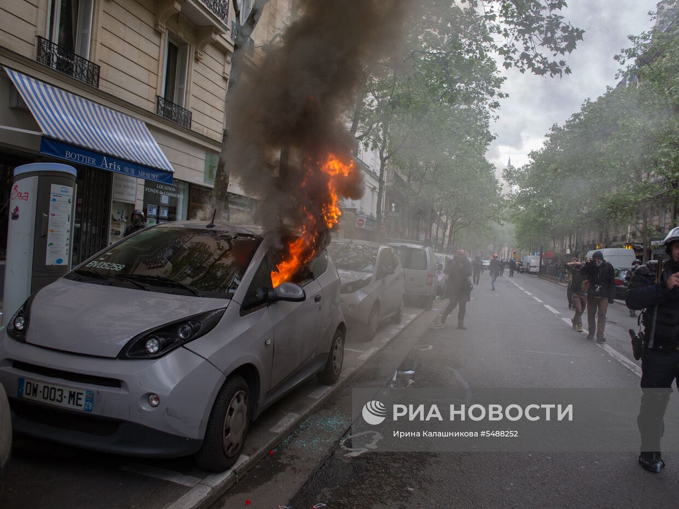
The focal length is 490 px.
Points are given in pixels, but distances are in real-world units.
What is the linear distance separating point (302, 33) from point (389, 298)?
512 centimetres

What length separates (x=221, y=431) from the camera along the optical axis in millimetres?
3112

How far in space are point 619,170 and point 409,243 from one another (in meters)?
17.2

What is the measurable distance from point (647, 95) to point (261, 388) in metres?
24.9

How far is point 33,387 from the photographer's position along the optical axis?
2939 mm

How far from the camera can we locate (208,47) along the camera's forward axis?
1547 centimetres

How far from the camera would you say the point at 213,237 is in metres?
4.30

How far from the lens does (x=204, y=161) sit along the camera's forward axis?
15.9 meters

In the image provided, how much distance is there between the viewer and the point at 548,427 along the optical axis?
4.53 meters

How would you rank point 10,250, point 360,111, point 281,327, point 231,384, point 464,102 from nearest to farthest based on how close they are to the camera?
point 231,384
point 281,327
point 10,250
point 360,111
point 464,102

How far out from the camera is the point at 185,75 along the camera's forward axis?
14.7 m

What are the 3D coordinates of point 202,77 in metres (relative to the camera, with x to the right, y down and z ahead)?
(-4.25, -5.50, 15.36)

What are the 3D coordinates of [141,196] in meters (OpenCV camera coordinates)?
(-5.30, -1.56, 13.23)

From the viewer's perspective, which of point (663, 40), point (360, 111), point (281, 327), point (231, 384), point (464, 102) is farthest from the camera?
point (663, 40)

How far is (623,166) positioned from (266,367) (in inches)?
1044

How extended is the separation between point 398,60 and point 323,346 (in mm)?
4776

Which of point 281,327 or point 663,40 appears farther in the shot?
point 663,40

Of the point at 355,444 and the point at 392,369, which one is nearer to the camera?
the point at 355,444

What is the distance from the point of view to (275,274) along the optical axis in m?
4.37

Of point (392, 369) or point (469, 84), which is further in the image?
point (469, 84)

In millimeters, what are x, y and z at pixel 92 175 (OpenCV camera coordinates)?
(-5874, -1883, 11814)

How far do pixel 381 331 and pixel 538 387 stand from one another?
380cm

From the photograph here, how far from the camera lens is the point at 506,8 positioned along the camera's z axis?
7.97 metres
